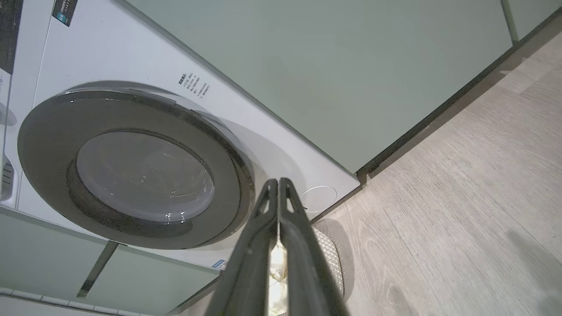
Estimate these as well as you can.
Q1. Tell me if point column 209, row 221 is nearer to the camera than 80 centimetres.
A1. Yep

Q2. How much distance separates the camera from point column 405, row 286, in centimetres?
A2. 43.0 centimetres

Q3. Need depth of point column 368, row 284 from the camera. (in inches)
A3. 19.2 inches

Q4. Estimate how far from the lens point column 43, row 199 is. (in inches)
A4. 18.9 inches

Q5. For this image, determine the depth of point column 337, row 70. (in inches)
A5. 15.8 inches

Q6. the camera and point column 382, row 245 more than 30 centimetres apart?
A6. Yep

